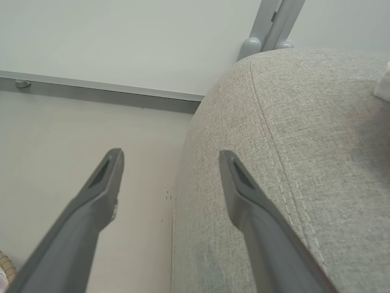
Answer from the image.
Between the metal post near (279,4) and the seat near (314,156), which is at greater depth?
metal post

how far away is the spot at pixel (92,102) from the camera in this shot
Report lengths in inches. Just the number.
24

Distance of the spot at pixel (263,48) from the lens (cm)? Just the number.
52

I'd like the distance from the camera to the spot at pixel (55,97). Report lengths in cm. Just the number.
60

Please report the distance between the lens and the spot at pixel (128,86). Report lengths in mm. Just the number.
565

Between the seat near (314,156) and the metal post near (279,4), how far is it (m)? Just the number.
0.42

